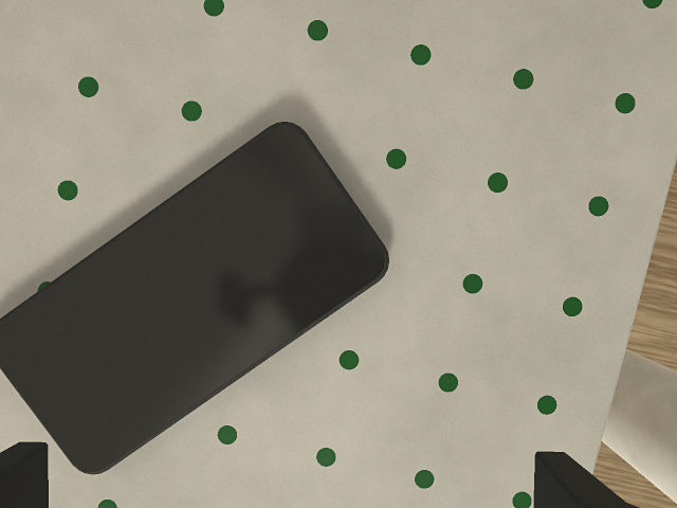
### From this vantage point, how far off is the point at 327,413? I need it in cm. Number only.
23

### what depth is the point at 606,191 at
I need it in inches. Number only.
9

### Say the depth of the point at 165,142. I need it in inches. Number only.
9

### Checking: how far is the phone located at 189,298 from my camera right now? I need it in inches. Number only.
9

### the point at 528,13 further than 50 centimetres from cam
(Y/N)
N

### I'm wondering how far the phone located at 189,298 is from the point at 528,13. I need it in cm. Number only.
18

